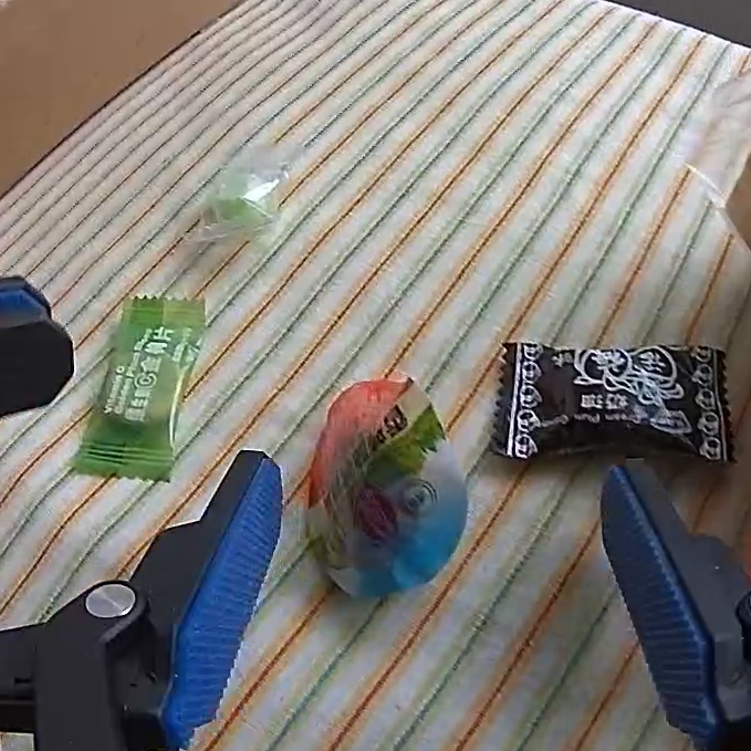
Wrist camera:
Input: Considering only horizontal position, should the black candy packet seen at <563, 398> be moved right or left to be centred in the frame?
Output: left
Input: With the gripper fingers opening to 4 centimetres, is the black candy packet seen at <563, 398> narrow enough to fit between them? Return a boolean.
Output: True
